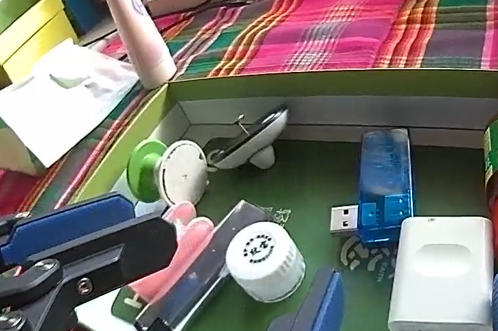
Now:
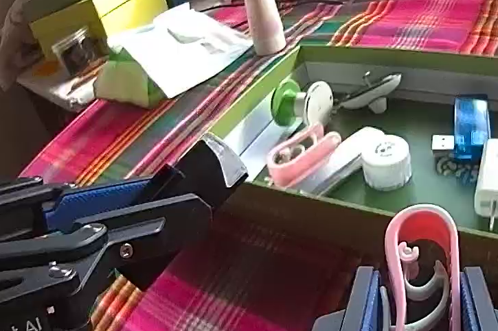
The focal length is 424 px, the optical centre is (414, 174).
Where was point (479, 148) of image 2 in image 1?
[396, 230]
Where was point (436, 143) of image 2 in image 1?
[336, 221]
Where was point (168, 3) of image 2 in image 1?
[75, 30]
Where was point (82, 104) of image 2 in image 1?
out of view
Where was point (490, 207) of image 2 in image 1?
out of view
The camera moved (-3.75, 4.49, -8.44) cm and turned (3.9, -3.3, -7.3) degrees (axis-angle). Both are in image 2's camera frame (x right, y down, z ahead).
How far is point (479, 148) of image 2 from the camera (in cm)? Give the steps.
Same point in image 1: (396, 230)
Lens distortion: small
Without the rotation = (396, 230) rotated by (-3.9, 3.3, 7.3) degrees = (411, 258)
Disparity in y = 258 - 148 = 110 px
Pixels from centre = 258 - 174 = 84 px
Depth = (focal length * move down - pixels from centre * move ahead) / disparity = (424 * 4.49 - 84 * (-8.44)) / 110 = (1903.76 - (-708.96)) / 110 = 2612.72 / 110 = 23.8 cm
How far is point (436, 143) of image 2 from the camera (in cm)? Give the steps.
Same point in image 1: (336, 221)
Lens distortion: small
Without the rotation = (336, 221) rotated by (-3.9, 3.3, 7.3) degrees = (353, 241)
Disparity in y = 241 - 143 = 98 px
Pixels from centre = 241 - 174 = 67 px
Depth = (focal length * move down - pixels from centre * move ahead) / disparity = (424 * 4.49 - 67 * (-8.44)) / 98 = (1903.76 - (-565.48)) / 98 = 2469.24 / 98 = 25.2 cm
